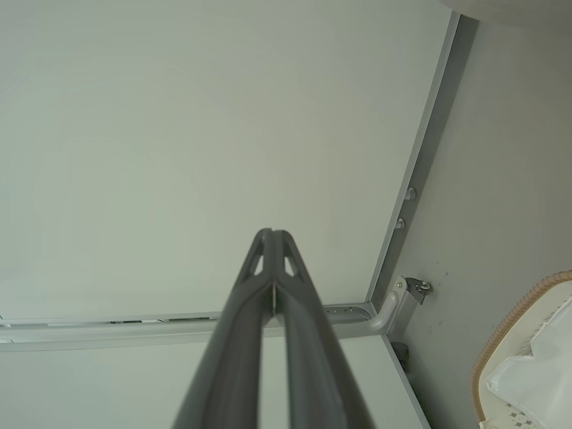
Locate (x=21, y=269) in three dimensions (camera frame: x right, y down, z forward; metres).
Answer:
(-0.690, 0.145, 0.698)

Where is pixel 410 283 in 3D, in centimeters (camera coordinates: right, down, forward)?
(32.0, 17.9, 77.9)

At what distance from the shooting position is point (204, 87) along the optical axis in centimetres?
58.0

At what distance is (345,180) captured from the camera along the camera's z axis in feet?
2.435

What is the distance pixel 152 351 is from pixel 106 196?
0.421 m

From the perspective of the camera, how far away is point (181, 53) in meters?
0.540

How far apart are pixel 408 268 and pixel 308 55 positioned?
2.130ft

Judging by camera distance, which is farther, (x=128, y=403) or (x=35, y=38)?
(x=128, y=403)

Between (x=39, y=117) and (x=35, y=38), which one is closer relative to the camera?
(x=35, y=38)

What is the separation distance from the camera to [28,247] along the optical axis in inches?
26.31

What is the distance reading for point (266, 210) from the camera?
75.5 cm

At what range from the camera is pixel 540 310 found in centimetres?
37.9

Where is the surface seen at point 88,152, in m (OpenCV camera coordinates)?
(-0.420, -0.133, 0.587)

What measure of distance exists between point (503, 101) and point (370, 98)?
0.241 meters

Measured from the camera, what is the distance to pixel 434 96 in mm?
660

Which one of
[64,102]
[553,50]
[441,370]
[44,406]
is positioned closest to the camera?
[553,50]

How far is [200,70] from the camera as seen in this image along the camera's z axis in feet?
1.845

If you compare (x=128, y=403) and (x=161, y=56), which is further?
(x=128, y=403)

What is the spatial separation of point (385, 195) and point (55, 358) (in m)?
0.951

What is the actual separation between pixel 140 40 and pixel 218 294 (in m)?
0.669

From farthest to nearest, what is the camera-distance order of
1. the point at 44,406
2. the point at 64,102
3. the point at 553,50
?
the point at 44,406
the point at 64,102
the point at 553,50

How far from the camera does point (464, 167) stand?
66.5cm

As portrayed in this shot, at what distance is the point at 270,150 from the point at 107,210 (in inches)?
16.17
